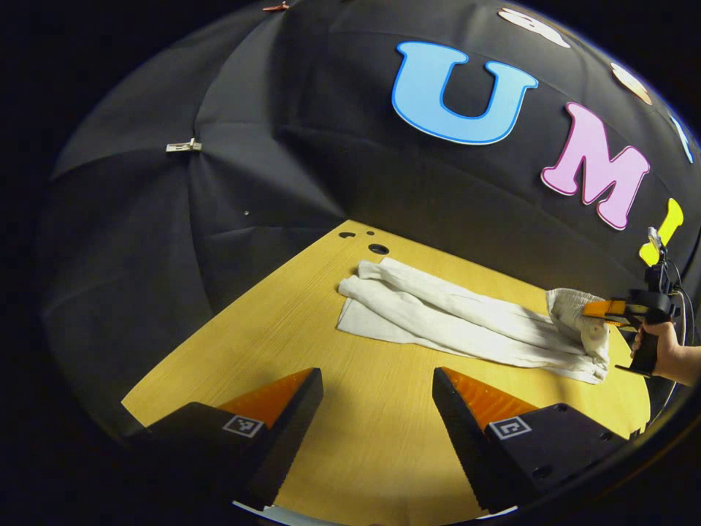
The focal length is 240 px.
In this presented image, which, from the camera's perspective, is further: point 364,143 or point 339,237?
point 339,237

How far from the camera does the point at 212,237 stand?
61.5 cm

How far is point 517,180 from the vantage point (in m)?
0.41

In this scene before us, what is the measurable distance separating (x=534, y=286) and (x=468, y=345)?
47.8 cm

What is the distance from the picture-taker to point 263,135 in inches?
20.97

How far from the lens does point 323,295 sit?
39.0 centimetres

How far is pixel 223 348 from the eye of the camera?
244 millimetres

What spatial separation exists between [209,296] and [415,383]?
0.69 meters

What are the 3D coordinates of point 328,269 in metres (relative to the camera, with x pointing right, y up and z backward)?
(-0.045, -0.014, -0.470)

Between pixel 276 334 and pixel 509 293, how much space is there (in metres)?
0.57

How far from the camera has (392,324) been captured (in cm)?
35.3

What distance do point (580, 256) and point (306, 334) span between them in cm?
74.7

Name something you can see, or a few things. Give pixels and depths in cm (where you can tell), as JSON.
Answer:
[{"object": "waist", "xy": [574, 310]}, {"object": "black booth wall", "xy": [242, 182], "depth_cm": 58.8}, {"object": "wooden table", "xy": [322, 351], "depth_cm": 28.2}, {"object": "metal clip", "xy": [183, 146]}]

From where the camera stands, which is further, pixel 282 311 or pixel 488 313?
pixel 488 313

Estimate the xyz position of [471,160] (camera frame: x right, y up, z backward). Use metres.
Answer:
(0.268, 0.272, -0.436)

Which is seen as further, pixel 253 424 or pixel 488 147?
pixel 488 147

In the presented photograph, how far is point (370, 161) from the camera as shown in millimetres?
548

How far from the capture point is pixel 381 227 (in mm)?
694
